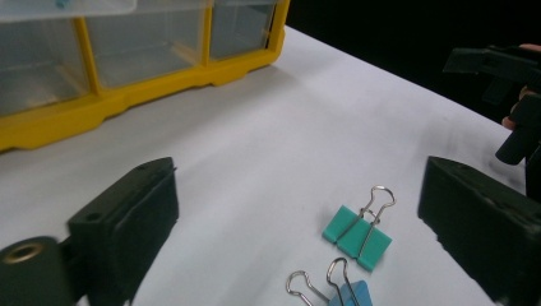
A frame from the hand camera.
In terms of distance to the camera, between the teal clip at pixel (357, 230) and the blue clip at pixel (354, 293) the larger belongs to the teal clip.
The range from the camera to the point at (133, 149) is 23.2 cm.
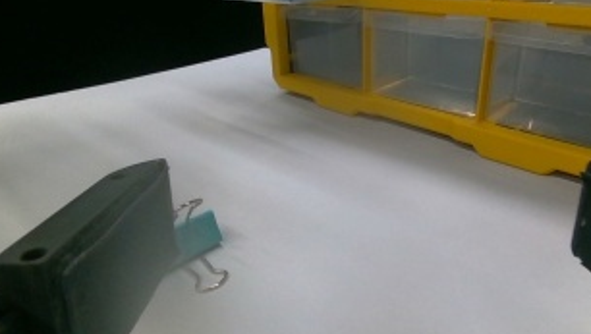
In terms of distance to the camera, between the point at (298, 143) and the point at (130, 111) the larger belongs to the point at (130, 111).
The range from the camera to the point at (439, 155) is 33.3 cm.
